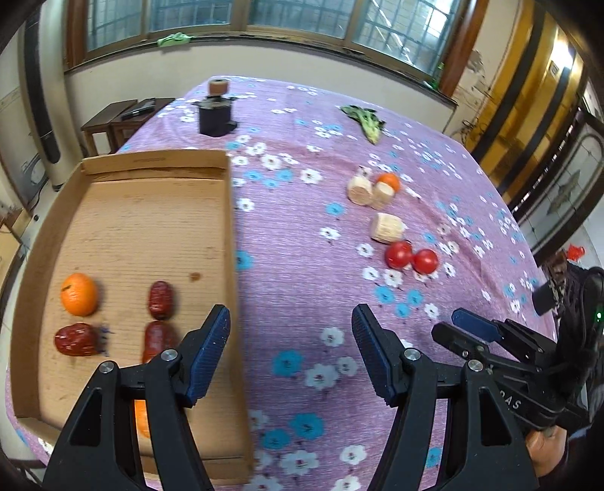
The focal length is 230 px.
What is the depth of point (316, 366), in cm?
16.6
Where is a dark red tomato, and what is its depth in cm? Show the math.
Pixel: (399, 253)
Edge pixels: (397, 241), (400, 269)
Apparent size = √((400 - 397)² + (269 - 241)²) = 28 px
Real size ≈ 2.9 cm
Depth = focal length · real size / apparent size = 230 · 2.9 / 28 = 23.8 cm
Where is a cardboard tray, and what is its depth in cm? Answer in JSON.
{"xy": [131, 220], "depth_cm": 20.1}
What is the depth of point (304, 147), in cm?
32.1
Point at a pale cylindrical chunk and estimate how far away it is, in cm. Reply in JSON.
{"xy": [359, 186], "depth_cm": 26.9}
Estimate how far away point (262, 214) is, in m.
0.25
